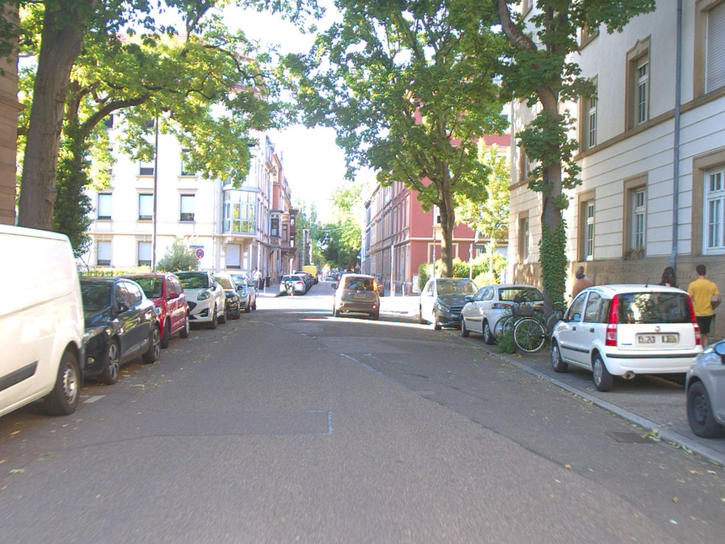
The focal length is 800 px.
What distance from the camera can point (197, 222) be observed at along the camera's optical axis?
60.1 m

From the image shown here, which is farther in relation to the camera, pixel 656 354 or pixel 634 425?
pixel 656 354

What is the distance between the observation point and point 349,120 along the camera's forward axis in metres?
29.3

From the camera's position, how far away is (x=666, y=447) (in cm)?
784

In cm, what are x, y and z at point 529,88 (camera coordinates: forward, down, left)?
(1785, -392, -374)

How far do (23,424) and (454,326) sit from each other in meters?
18.5

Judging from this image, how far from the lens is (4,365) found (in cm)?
696

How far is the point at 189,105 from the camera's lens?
32.1 metres

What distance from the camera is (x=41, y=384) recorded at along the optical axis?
8064mm

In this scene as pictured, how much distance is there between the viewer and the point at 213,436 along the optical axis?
25.0 ft

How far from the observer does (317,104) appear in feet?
102

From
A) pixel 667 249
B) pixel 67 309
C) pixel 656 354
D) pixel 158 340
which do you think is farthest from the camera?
pixel 667 249

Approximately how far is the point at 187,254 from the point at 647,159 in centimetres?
3779

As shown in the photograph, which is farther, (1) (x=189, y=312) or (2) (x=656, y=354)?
(1) (x=189, y=312)

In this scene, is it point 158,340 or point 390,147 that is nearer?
point 158,340

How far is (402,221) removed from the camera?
65.9 metres

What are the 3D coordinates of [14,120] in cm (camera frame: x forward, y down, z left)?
(2770, -495, 1193)

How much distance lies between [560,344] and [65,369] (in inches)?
333

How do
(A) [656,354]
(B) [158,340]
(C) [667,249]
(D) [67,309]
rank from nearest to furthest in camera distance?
(D) [67,309] → (A) [656,354] → (B) [158,340] → (C) [667,249]

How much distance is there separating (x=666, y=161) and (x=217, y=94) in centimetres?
1714

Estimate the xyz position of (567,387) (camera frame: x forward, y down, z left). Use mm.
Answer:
(12067, 1671, -3121)

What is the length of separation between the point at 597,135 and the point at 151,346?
48.2 ft

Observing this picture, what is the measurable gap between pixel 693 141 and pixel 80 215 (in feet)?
75.4
